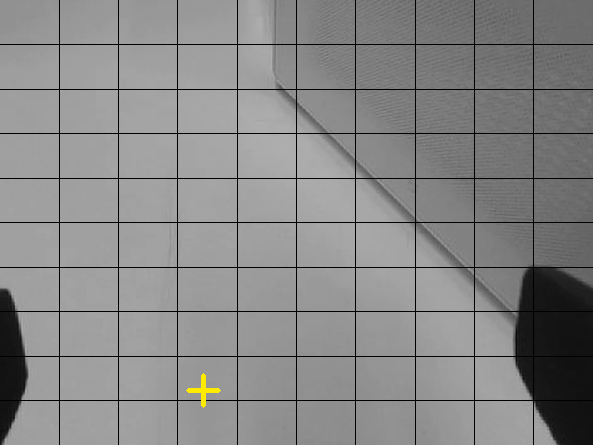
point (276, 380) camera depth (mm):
341
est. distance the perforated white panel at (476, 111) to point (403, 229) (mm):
99
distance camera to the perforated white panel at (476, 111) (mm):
319
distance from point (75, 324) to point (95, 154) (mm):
122
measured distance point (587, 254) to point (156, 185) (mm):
231
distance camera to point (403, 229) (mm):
402
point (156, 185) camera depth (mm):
423
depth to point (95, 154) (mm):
442
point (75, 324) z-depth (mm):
358
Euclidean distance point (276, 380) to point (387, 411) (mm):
50
